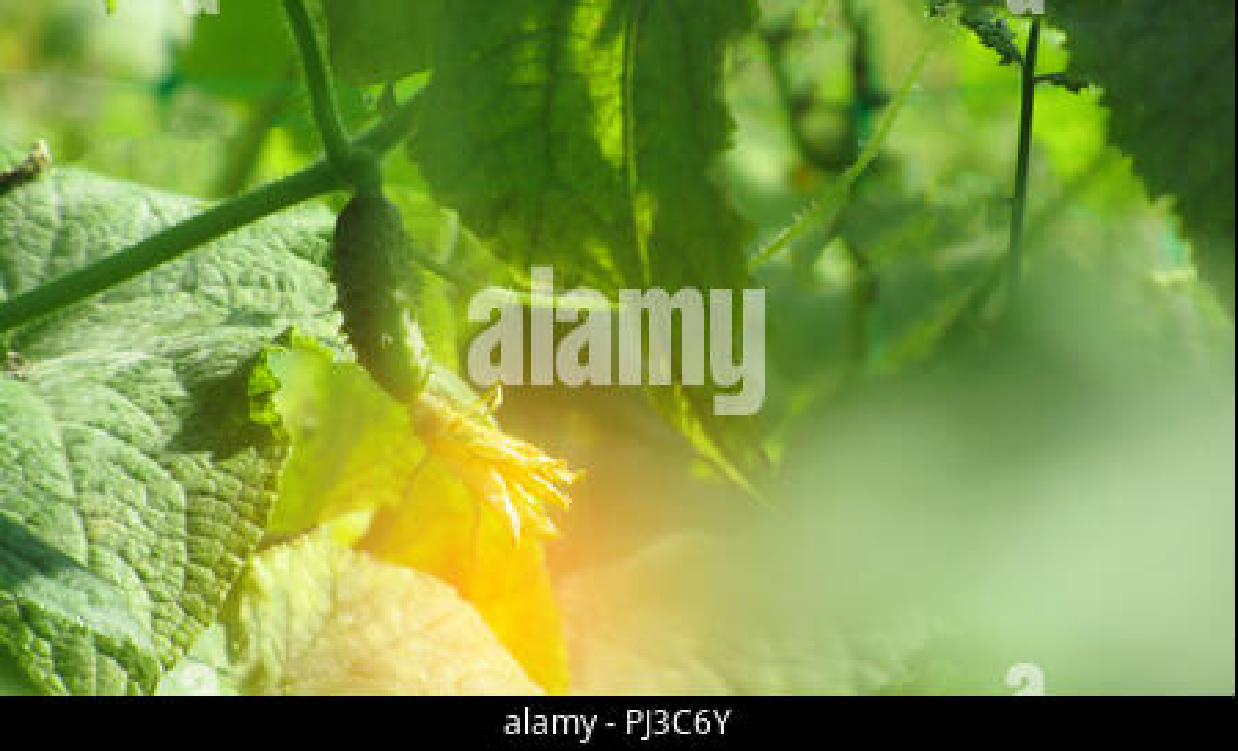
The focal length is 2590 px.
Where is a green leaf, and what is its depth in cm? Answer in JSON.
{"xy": [359, 628], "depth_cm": 64.3}
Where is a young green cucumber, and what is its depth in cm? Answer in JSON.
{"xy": [381, 295], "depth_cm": 48.3}
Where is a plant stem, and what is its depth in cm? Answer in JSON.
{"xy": [1024, 158], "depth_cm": 58.9}
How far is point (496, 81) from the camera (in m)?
0.491
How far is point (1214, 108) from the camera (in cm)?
46.8
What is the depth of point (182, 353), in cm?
54.8
